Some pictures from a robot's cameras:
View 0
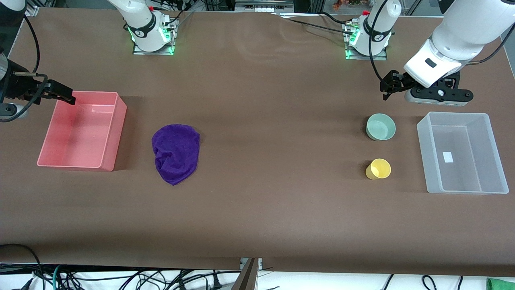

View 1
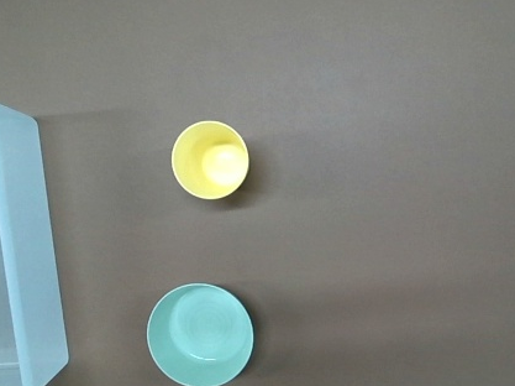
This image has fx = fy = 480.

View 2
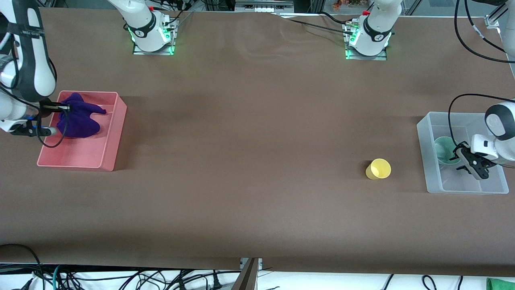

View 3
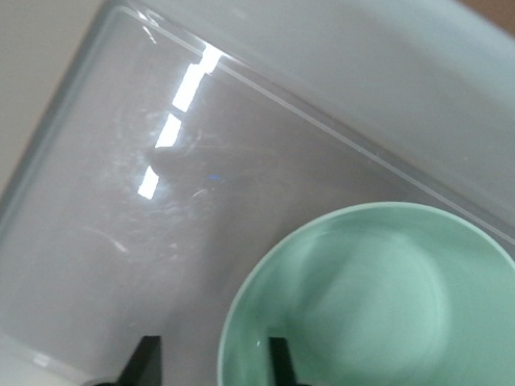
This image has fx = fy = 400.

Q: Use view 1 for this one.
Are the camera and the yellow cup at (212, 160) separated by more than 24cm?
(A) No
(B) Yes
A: B
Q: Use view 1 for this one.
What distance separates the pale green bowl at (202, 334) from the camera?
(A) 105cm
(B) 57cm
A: B
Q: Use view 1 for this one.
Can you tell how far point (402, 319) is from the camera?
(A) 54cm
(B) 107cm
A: A
